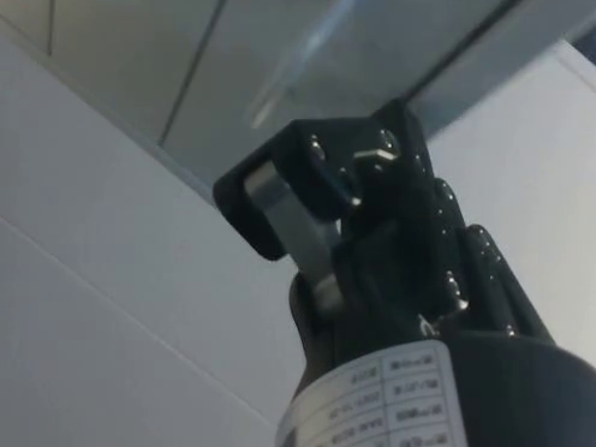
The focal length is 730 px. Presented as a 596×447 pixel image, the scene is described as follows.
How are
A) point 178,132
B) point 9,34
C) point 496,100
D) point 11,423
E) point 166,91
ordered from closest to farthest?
point 166,91
point 178,132
point 9,34
point 496,100
point 11,423

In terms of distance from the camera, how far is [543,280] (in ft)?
4.080

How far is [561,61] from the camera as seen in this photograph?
1186mm

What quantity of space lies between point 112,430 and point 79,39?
3.530 feet

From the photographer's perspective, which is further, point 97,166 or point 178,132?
point 97,166

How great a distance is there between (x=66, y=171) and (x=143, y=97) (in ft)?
3.018

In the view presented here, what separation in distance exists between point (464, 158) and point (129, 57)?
930 millimetres

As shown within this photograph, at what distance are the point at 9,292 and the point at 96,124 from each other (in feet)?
1.102

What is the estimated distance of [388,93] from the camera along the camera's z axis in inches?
10.46

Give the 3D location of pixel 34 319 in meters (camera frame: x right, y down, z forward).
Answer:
(-0.464, 0.168, 1.285)

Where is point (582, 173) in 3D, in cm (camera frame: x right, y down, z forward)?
(46.6, -8.2, 121.4)

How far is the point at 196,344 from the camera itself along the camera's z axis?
4.223 ft

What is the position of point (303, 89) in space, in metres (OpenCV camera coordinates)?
(0.002, -0.054, 0.294)

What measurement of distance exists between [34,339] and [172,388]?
258 mm

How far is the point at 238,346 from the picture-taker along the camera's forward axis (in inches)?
50.66

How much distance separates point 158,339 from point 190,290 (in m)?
0.107

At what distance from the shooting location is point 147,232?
4.128 feet

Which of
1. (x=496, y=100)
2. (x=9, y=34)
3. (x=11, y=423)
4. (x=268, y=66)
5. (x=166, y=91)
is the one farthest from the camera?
(x=11, y=423)

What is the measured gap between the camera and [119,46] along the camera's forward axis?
1.158ft

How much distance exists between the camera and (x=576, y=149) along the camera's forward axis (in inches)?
47.56

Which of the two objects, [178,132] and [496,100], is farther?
[496,100]

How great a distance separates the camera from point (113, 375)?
1.298 meters

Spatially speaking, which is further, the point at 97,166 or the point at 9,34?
the point at 97,166
